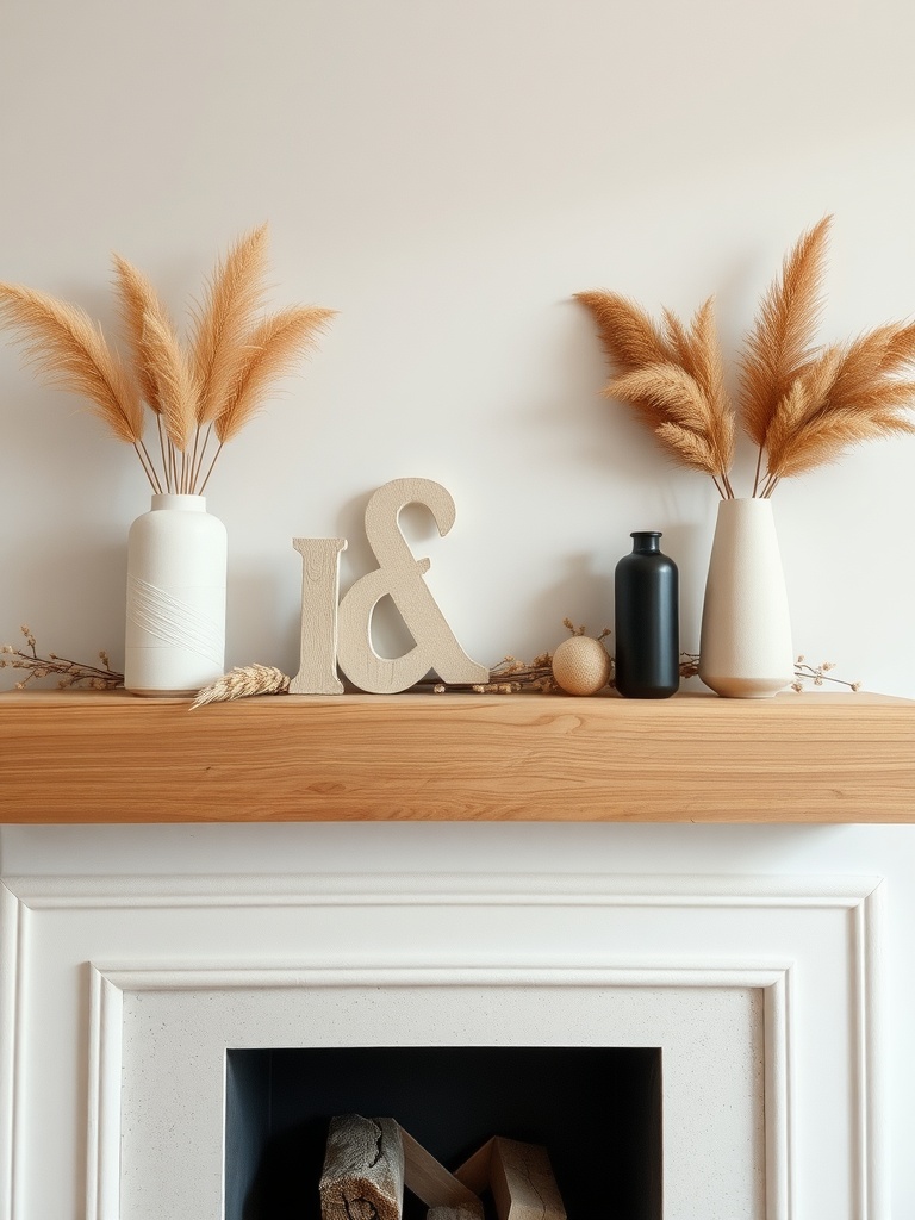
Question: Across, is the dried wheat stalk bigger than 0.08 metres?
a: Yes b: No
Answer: b

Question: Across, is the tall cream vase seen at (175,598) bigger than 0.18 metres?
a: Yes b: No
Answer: b

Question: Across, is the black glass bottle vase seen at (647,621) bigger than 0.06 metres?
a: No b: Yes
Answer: b

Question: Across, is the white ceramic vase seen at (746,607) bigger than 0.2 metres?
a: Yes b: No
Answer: b

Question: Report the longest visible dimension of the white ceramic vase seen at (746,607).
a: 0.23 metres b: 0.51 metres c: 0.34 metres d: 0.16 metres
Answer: a

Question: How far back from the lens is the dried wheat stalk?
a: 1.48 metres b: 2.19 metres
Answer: a

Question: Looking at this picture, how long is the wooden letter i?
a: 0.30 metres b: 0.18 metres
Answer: b

